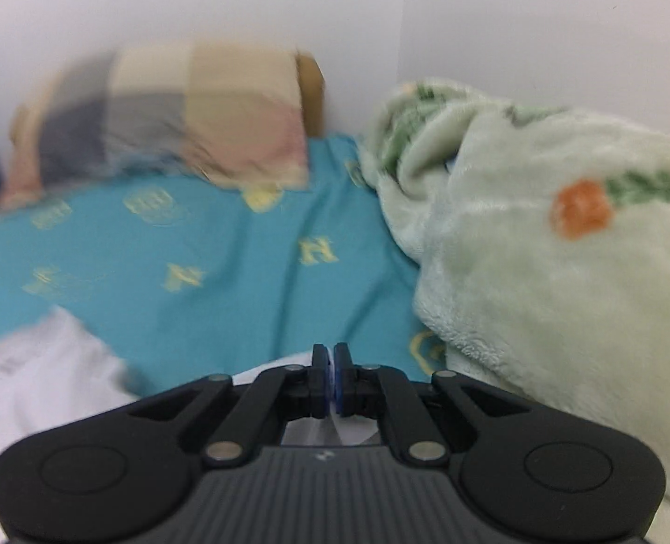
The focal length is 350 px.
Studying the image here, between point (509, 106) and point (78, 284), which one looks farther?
point (78, 284)

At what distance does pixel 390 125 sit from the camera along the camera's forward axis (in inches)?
20.07

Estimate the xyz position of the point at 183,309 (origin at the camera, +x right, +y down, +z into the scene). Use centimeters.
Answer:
(-15.1, 3.7, 32.5)

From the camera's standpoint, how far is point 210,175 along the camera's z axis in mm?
588

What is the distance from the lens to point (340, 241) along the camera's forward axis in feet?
1.409

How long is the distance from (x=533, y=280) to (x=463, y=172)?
0.402 ft

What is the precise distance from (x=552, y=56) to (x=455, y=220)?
0.484 metres

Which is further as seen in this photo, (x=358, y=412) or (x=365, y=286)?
(x=365, y=286)

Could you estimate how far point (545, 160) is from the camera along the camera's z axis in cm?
19.6

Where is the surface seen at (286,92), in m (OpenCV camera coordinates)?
(-0.104, -0.389, 0.680)

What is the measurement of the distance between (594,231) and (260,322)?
288mm

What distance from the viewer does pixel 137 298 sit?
324 mm

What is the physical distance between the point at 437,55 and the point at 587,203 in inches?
32.05

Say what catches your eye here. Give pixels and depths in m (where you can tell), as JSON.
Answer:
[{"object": "pale green fleece blanket", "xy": [531, 260], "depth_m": 0.173}, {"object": "white shirt", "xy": [26, 390]}]

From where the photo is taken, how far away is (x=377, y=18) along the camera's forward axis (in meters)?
0.833

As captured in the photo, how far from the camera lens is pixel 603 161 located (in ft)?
0.513

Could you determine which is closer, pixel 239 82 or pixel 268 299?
pixel 268 299

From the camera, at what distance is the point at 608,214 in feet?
0.456
